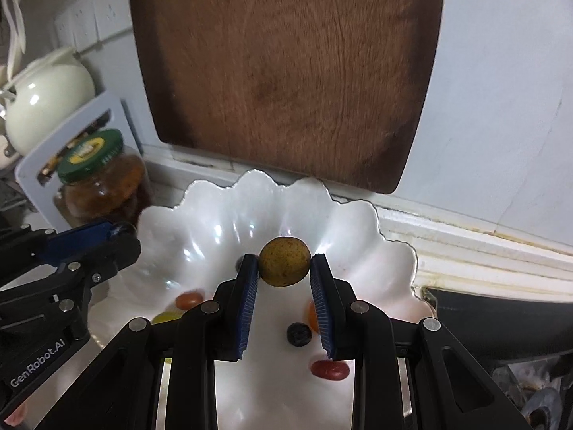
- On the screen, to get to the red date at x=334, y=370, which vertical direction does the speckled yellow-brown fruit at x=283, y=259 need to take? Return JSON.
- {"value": "down"}
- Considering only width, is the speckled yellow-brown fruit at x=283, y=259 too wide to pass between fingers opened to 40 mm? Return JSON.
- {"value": false}
